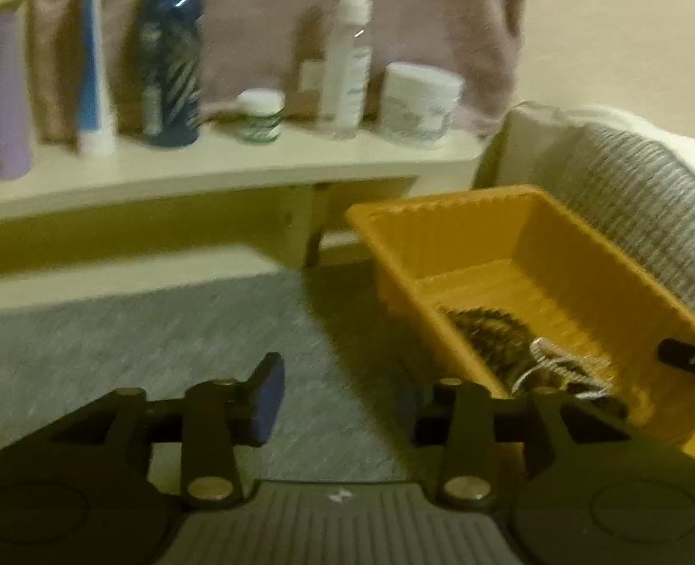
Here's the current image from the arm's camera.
depth of the low cream shelf @ x=211, y=167
Options: 25.9 cm | 15.5 cm | 5.6 cm | 9.3 cm
25.9 cm
In this picture, how far from the camera is the tray @ x=528, y=249?
Options: 19.6 cm | 37.9 cm | 10.1 cm | 73.6 cm
37.9 cm
From the camera, how far is the dark blue bottle @ x=172, y=43?
Options: 10.7 cm | 22.5 cm
22.5 cm
the spot at pixel x=338, y=420 further from lens than the white jar @ x=419, y=102
Options: Yes | No
No
